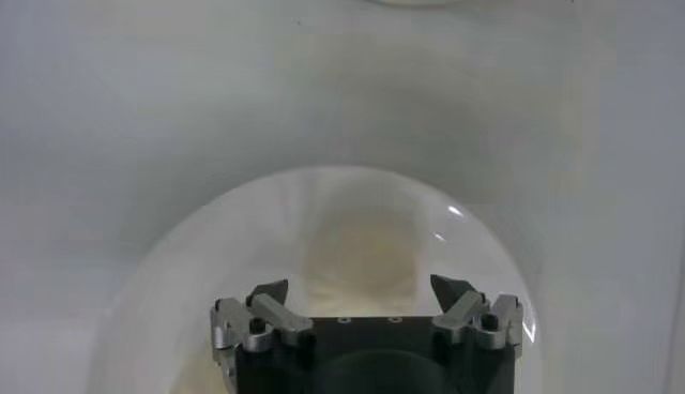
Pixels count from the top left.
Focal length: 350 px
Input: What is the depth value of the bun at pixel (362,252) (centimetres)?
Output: 25.3 centimetres
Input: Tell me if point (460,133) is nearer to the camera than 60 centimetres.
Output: yes
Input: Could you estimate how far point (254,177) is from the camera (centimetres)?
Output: 24.4 centimetres
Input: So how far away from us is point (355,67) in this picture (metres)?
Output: 0.256 metres
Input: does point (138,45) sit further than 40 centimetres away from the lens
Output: no
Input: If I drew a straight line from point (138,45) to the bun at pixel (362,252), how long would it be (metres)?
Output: 0.203 metres
